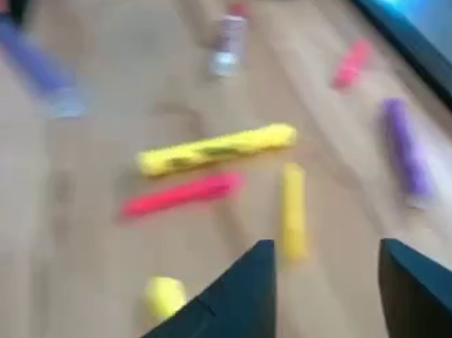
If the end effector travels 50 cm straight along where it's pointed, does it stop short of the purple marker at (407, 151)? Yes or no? No.
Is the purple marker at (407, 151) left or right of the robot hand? Right.
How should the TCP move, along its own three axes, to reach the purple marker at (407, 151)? Right: 8.2 cm, down: 4.5 cm, forward: 25.4 cm.
